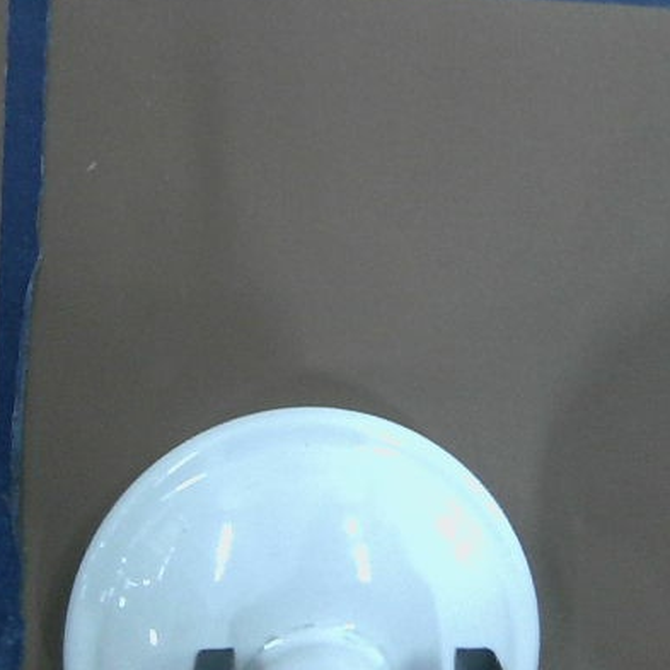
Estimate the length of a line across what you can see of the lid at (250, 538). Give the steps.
Real size ≈ 10.1 cm
Endpoints: (94, 538), (517, 538)
Size in the image = 517 - 94 = 423 px
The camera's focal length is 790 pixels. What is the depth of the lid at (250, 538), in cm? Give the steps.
Distance from the camera = focal length · real size / size in the image = 790 · 10.1 / 423 = 18.9 cm
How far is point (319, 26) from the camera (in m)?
0.191
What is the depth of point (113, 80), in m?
0.189
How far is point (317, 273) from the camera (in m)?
0.193
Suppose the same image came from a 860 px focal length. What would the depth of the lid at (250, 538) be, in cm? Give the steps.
Distance from the camera = focal length · real size / size in the image = 860 · 10.1 / 423 = 20.5 cm
